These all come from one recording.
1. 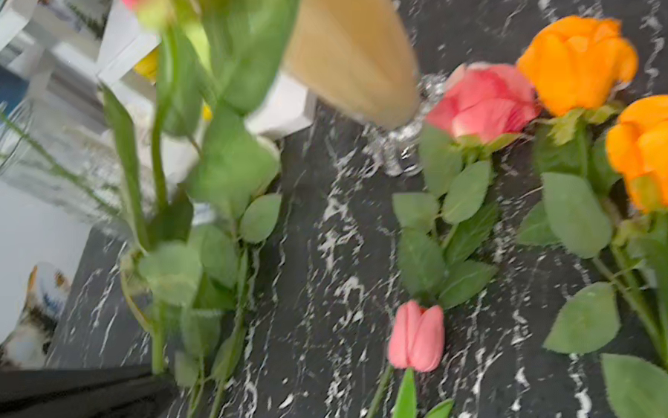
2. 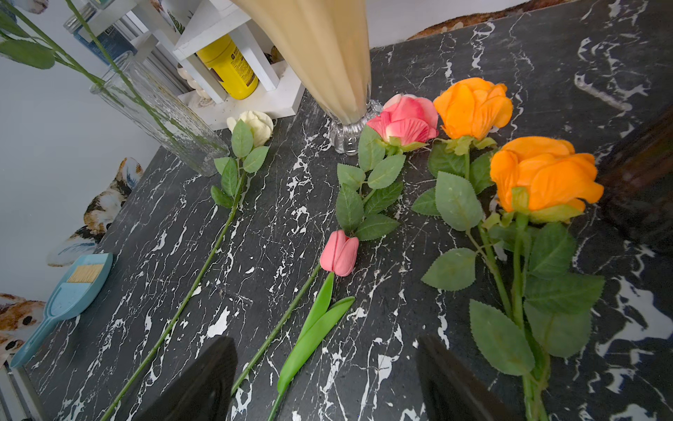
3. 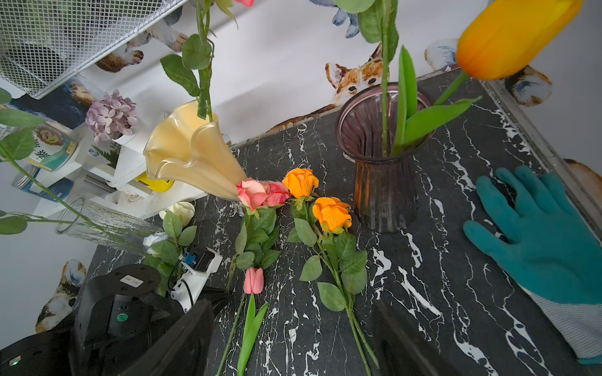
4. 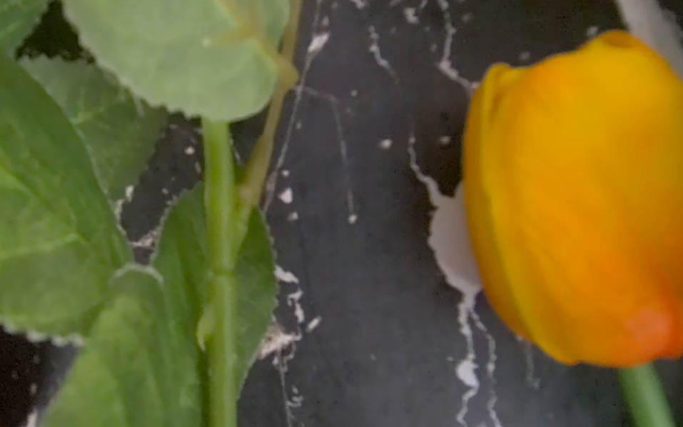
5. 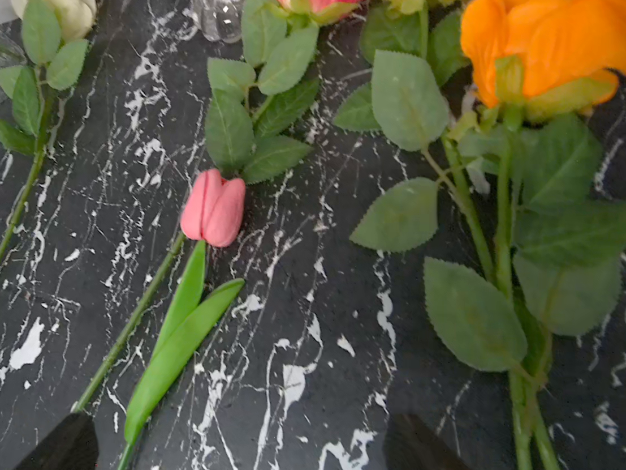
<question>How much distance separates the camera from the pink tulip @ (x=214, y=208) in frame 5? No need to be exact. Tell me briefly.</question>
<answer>About 224 millimetres.</answer>
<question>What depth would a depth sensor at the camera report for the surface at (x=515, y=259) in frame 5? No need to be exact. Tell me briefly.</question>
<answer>I'd say 203 millimetres.</answer>
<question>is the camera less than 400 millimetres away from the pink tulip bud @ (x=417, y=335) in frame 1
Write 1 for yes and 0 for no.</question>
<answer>1</answer>
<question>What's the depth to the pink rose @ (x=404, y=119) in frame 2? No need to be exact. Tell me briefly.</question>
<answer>271 millimetres or so.</answer>
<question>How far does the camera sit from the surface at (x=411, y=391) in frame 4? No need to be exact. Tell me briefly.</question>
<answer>I'd say 92 millimetres.</answer>
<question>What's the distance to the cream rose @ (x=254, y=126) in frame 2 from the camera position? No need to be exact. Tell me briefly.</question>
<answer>415 millimetres from the camera.</answer>
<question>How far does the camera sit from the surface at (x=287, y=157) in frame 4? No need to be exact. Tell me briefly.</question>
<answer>Close to 88 millimetres.</answer>
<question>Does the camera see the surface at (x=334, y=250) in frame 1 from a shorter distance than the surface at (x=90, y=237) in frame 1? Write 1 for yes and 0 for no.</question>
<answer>1</answer>
